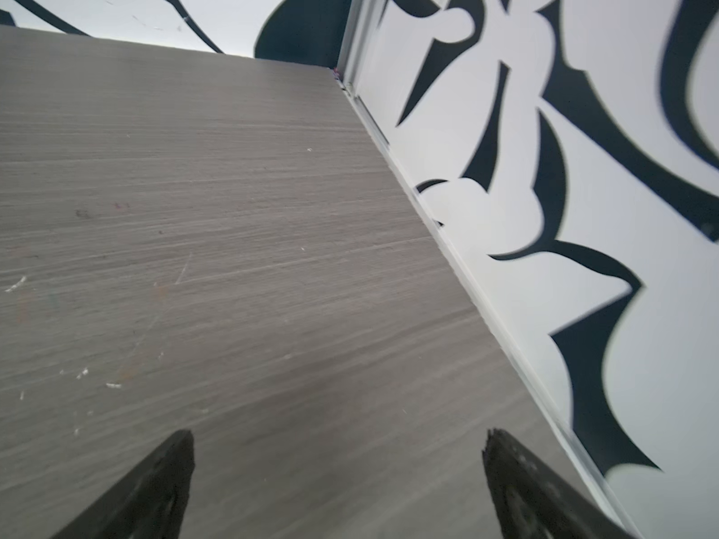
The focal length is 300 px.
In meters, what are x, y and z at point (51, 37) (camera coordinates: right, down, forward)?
(-0.332, -0.236, 0.309)

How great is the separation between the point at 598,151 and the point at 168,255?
0.344 meters

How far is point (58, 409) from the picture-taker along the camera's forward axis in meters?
0.151

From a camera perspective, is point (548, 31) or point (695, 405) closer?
point (695, 405)

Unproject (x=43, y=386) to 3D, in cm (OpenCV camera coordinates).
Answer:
(-17.3, 6.0, 15.4)

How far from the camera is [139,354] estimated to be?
0.583 feet

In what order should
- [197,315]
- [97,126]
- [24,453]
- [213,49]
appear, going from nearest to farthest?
[24,453], [197,315], [97,126], [213,49]

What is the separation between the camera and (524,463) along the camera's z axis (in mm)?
78

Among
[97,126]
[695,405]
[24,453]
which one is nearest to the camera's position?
[24,453]

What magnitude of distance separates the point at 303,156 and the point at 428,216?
189 millimetres

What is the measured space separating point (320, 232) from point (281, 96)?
0.214 m

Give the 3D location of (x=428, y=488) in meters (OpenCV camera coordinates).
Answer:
(0.043, 0.129, 0.191)

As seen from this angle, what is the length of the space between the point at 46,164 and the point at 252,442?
0.855 feet

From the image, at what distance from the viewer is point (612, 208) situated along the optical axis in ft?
0.821

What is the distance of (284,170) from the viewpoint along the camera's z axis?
0.311 m

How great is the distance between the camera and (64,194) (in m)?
0.218

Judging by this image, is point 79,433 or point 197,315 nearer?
point 79,433

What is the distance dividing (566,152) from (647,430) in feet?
0.725

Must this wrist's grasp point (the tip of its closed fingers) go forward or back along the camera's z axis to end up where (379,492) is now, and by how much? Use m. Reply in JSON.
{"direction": "forward", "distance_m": 0.088}

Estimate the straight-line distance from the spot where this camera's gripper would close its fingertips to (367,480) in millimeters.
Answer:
113

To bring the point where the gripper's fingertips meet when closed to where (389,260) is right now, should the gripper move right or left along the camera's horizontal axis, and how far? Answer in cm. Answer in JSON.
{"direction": "right", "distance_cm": 3.3}

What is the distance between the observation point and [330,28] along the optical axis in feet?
1.536

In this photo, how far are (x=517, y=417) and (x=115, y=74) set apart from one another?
492mm

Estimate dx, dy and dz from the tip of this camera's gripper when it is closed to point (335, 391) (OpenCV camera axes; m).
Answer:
(-0.011, 0.027, 0.112)

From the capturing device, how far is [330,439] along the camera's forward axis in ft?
0.616

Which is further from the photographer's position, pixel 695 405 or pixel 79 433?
pixel 695 405

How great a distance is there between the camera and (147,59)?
0.341 m
